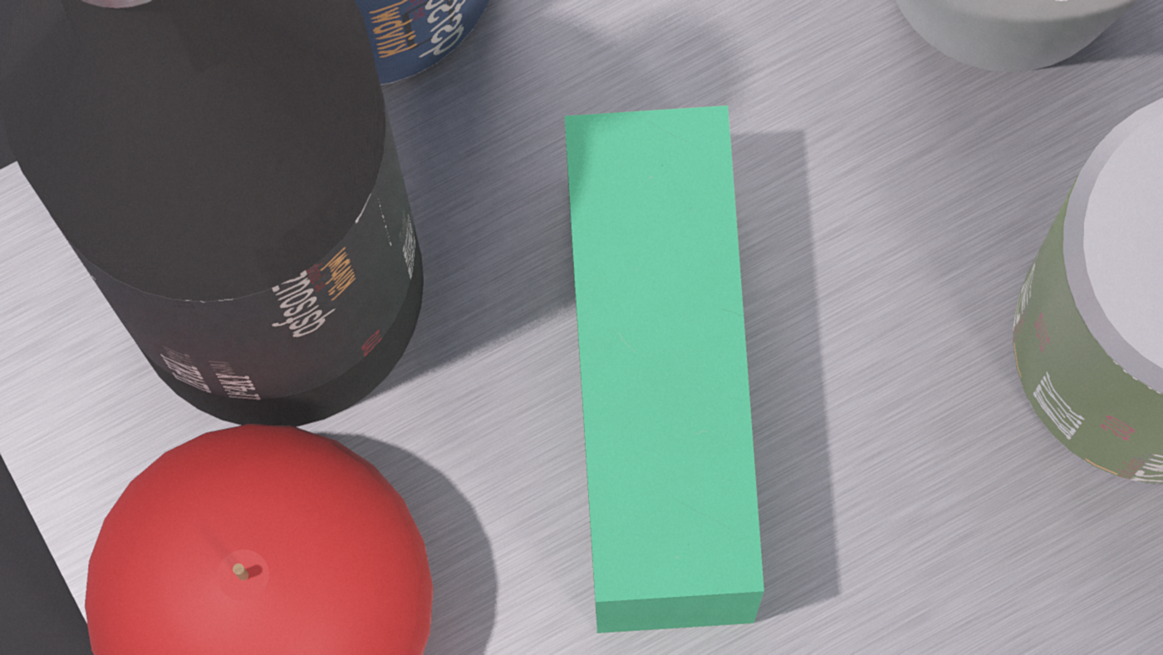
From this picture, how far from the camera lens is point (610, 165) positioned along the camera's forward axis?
0.83 m

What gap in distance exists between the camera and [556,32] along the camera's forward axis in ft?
2.96

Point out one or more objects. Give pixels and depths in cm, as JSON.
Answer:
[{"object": "block", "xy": [663, 370], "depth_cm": 82.2}]

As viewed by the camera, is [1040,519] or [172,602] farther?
[1040,519]

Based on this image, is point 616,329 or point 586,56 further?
point 586,56

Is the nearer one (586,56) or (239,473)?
(239,473)

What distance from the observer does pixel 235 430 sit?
826mm

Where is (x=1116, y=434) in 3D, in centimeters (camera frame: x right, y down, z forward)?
(12.7, 2.5, 82.9)

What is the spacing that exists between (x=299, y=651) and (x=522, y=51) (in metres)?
0.18

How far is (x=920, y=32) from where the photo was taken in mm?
897

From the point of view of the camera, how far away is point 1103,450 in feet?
2.79

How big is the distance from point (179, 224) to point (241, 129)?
28 millimetres

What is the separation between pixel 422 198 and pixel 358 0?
3.28 inches

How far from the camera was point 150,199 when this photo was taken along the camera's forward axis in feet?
2.24

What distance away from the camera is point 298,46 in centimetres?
67.8

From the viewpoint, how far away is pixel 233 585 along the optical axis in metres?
0.80

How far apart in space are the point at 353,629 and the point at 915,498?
15.7 cm

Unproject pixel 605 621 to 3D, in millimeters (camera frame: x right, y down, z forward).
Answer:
(6, 71, 847)
